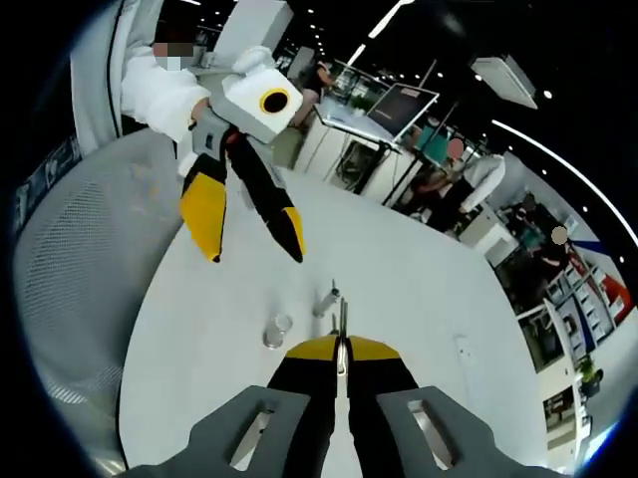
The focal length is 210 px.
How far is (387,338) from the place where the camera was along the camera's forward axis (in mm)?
321

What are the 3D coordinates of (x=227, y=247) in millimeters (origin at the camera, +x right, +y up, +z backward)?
(-166, -6, -308)

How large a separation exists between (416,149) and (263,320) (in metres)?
1.966

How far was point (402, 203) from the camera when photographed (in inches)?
91.98

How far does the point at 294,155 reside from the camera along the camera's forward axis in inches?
99.78

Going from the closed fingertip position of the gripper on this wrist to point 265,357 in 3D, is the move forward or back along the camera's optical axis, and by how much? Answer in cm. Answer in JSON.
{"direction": "forward", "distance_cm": 9.7}

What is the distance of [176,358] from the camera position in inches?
6.48

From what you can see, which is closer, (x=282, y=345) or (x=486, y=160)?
(x=282, y=345)

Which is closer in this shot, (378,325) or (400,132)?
(378,325)

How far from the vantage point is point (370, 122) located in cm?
76.8

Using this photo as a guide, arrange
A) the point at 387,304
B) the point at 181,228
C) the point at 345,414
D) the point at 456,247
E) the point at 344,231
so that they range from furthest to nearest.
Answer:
1. the point at 456,247
2. the point at 344,231
3. the point at 387,304
4. the point at 181,228
5. the point at 345,414

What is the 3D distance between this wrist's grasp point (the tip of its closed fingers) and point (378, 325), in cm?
23.3

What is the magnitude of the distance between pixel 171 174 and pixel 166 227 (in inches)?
3.44

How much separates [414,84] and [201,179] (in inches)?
206.69

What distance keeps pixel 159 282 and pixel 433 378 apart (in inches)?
18.20

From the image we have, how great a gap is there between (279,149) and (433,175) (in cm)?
190.1

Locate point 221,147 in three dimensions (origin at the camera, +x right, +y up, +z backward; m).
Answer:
(-0.083, 0.072, -0.132)

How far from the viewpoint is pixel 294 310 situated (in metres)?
0.288

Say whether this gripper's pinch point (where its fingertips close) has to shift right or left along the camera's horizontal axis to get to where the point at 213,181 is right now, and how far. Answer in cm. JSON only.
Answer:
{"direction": "left", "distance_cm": 7.6}

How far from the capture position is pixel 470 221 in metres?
3.166

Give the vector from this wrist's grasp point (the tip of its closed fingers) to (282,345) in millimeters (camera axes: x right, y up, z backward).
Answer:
(-67, -69, -119)

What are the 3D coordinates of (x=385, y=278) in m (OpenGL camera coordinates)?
(0.111, -0.072, -0.427)

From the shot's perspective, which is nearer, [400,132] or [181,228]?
[181,228]

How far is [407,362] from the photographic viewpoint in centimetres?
29.9

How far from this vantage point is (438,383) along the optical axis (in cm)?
28.6

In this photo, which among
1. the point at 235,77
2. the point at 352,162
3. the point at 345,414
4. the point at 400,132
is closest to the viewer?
the point at 235,77
